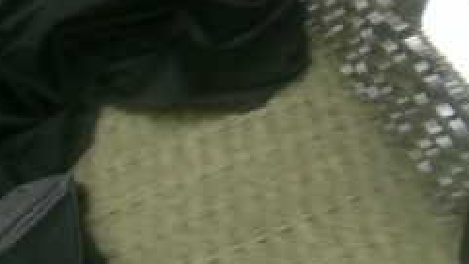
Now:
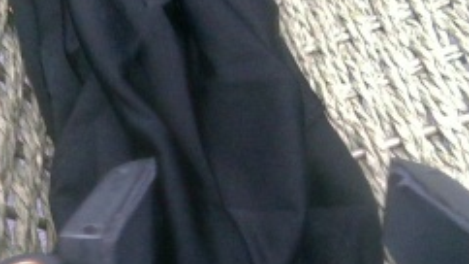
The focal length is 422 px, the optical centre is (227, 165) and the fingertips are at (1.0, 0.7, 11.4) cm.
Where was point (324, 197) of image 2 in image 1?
out of view
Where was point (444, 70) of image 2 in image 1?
[199, 224]
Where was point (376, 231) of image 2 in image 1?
out of view
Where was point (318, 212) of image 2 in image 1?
out of view
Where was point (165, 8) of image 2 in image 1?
out of view
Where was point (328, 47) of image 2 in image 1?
[123, 208]
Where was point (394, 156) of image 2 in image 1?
out of view
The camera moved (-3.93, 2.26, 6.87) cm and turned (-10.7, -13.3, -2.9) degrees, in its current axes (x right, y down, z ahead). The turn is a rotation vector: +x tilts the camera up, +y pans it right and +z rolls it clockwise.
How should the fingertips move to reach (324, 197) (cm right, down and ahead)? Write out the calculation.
Match in image 1: out of view, so can't triangulate
Estimated depth ≈ 10.7 cm
Right of the camera = (x - centre x) · depth / focal length = (324 - 227) · 10.7 / 422 = 2.5 cm
Down from the camera = (y - centre y) · depth / focal length = (197 - 165) · 10.7 / 422 = 0.8 cm
Offset = (right, down, depth) - fingertips = (2.5, 0.8, 10.7) - (1.0, 0.7, 11.4) = (1.5, 0.1, -0.7) cm
Would closing now pinch that exact spot? yes
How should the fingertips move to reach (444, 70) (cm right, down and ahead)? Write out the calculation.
Match in image 1: (199, 224)
Lens distortion: small
Without the rotation = (199, 224) rotated by (10.7, 13.3, 2.9) degrees = (297, 146)
Shift in x = 297 - 444 = -147 px
Pixels from centre = 297 - 227 = 70 px
Depth = (focal length · move right - pixels from centre · move ahead) / shift = (422 · (-3.93) - 70 · 6.87) / (-147) = (-1658.46 - 480.9) / (-147) = -2139.36 / (-147) = 14.6 cm
Right of the camera = (x - centre x) · depth / focal length = (444 - 227) · 14.6 / 422 = 7.5 cm
Down from the camera = (y - centre y) · depth / focal length = (70 - 165) · 14.6 / 422 = -3.3 cm
Offset = (right, down, depth) - fingertips = (7.5, -3.3, 14.6) - (1.0, 0.7, 11.4) = (6.5, -4.0, 3.2) cm
Would closing now pinch that exact spot? no
